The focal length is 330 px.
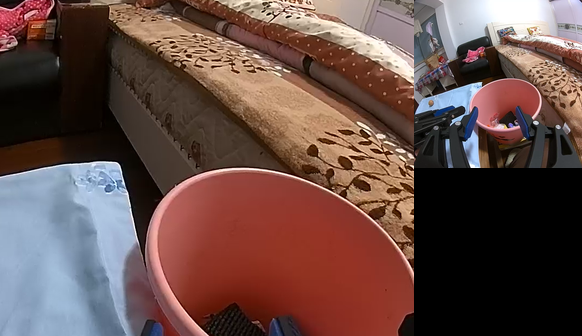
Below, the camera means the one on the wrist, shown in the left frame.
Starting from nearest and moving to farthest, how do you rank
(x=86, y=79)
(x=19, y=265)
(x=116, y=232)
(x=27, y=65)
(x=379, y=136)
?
(x=19, y=265) → (x=116, y=232) → (x=379, y=136) → (x=27, y=65) → (x=86, y=79)

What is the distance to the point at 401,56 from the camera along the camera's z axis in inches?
23.43

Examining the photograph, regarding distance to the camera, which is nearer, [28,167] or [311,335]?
[311,335]

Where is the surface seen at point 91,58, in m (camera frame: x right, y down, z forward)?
(-0.433, -0.434, 1.181)

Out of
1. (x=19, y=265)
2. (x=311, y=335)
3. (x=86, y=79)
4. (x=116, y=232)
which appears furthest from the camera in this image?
(x=86, y=79)

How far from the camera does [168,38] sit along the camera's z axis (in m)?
0.91

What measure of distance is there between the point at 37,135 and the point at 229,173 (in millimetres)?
1161

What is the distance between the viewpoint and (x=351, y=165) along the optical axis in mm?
422

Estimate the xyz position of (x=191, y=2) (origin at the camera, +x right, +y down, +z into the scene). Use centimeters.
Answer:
(-6.5, -65.3, 119.3)

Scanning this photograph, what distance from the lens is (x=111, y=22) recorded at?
1.19m

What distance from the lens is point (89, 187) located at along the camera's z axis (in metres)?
0.29

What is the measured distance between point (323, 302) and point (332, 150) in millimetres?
217

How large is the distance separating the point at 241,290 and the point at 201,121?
40.8 centimetres

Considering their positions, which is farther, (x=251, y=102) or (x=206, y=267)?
(x=251, y=102)

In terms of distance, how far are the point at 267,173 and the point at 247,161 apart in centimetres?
25.0

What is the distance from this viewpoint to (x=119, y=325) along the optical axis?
184 mm

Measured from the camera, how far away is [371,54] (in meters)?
0.58

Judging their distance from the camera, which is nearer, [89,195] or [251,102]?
[89,195]

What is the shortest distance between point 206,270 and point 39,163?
1007 mm

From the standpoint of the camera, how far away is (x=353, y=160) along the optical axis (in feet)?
1.41

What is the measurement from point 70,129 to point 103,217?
1.14 metres

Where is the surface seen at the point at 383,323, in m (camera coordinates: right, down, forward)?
(0.155, 0.128, 0.239)

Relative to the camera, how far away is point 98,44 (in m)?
1.17
